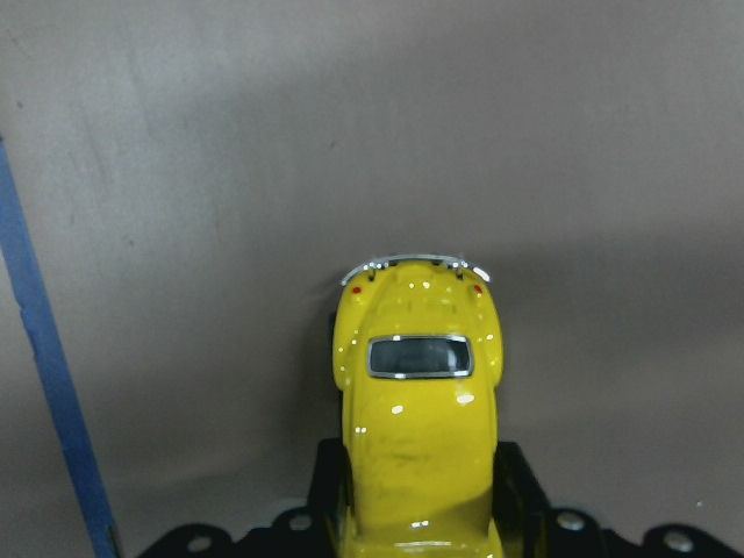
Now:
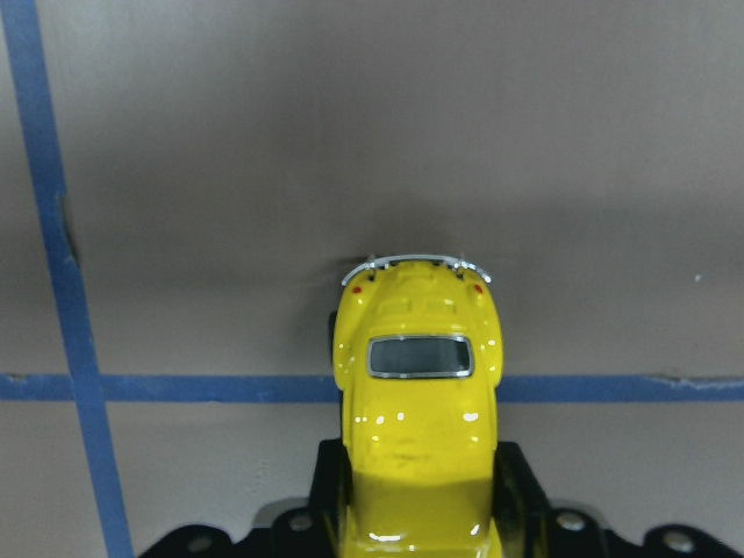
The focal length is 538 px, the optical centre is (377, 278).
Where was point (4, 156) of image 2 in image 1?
[58, 494]
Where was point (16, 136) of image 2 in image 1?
[68, 476]
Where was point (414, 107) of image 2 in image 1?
hidden
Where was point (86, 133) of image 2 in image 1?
[126, 464]
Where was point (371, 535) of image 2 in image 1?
moved
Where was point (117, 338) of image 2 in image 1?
out of view
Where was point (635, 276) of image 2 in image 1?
[636, 501]
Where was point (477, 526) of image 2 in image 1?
moved
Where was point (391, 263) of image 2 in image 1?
moved
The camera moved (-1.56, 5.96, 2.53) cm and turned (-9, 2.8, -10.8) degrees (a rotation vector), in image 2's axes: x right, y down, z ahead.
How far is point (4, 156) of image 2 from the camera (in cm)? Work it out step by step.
Same point in image 1: (58, 494)
Lens distortion: small
With the camera's turn undone = (58, 494) rotated by (9, -2.8, 10.8) degrees = (8, 343)
Disparity in y = 343 − 156 = 187 px
Pixels from centre = 343 − 278 = 65 px
Depth = (focal length × move down − pixels from centre × move ahead) / disparity = (538 × 5.96 − 65 × 2.53) / 187 = (3206.48 − 164.45) / 187 = 3042.03 / 187 = 16.3 cm
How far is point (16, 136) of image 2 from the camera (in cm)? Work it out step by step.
Same point in image 1: (68, 476)
Lens distortion: small
With the camera's turn undone = (68, 476) rotated by (9, -2.8, 10.8) degrees = (20, 327)
Disparity in y = 327 − 136 = 191 px
Pixels from centre = 327 − 278 = 49 px
Depth = (focal length × move down − pixels from centre × move ahead) / disparity = (538 × 5.96 − 49 × 2.53) / 191 = (3206.48 − 123.97) / 191 = 3082.51 / 191 = 16.1 cm
